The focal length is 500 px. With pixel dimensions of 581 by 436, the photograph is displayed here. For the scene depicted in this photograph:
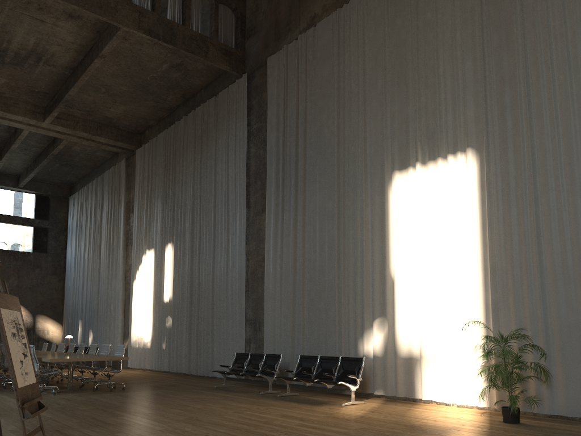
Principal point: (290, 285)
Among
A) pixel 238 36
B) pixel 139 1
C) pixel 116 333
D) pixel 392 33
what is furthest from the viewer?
pixel 116 333

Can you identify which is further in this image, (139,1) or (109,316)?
(109,316)

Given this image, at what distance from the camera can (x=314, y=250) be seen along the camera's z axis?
37.6ft

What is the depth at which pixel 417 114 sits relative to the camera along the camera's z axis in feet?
30.9

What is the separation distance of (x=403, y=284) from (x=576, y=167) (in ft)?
11.3

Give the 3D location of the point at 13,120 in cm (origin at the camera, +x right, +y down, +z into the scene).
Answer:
(-988, -587, 1778)

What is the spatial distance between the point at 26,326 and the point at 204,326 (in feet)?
49.7

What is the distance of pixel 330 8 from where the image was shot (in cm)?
1189

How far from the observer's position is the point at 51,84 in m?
16.2

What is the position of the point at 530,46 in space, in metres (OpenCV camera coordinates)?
(3.82, -3.80, 7.92)

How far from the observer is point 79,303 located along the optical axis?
949 inches

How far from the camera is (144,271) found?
18.6 m

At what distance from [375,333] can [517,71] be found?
5143mm

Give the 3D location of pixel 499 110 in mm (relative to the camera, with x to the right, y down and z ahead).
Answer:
(3461, -2896, 8253)

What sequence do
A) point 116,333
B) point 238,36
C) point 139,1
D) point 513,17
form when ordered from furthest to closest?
point 116,333 > point 238,36 > point 139,1 > point 513,17

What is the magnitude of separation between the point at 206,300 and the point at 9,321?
421 inches

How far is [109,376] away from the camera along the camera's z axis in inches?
443

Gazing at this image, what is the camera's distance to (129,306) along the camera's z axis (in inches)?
780

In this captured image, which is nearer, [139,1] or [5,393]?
[5,393]

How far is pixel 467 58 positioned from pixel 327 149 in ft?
11.7

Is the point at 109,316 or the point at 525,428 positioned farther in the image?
the point at 109,316

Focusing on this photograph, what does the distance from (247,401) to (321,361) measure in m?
1.66

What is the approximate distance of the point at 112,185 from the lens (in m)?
21.8
